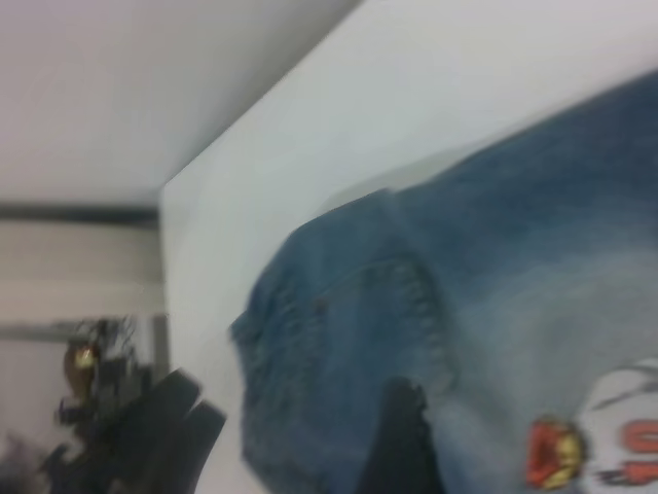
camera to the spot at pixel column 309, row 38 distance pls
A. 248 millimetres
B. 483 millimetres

B

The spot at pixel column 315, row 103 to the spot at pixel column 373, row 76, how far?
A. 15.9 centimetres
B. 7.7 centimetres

B

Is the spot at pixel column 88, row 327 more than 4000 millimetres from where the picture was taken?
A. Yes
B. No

B

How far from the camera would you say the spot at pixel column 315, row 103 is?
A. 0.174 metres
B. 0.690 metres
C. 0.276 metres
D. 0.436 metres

D

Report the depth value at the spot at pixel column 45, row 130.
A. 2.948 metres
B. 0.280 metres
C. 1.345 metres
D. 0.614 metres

D

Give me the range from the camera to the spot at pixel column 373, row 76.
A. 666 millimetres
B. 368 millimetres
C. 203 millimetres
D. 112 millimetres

B

